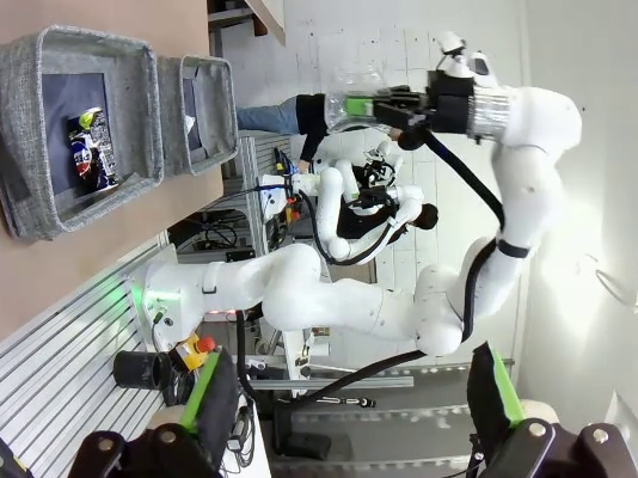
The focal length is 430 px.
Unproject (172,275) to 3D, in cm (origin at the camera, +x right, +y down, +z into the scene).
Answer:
(-33.5, 8.2, 95.5)

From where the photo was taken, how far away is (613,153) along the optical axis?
6.708 ft

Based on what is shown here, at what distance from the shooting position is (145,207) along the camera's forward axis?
718 mm

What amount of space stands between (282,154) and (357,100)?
1.997 m

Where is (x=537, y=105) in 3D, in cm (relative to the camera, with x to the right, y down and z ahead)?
(30.6, -18.9, 53.9)

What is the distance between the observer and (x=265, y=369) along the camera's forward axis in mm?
2315

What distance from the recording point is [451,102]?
0.557m

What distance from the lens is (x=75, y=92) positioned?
509 millimetres

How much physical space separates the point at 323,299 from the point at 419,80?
10.021 feet

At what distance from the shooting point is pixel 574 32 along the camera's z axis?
2.261m

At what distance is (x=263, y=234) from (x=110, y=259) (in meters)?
1.475

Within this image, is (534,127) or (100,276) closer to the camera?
(534,127)

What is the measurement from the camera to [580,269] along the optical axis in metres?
2.603

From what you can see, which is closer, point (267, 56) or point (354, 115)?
point (354, 115)

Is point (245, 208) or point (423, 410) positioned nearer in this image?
point (245, 208)

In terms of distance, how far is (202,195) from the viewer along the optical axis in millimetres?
987

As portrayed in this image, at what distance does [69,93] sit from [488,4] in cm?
365.8

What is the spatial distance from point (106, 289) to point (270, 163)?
63.60 inches

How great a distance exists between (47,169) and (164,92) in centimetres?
37.1

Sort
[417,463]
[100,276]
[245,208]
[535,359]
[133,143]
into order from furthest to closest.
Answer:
[535,359]
[417,463]
[245,208]
[100,276]
[133,143]

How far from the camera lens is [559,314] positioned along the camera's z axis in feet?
9.716

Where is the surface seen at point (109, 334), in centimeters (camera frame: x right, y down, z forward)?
(-42.7, 19.1, 79.8)

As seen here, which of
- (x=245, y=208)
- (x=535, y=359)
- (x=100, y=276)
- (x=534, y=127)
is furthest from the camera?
(x=535, y=359)
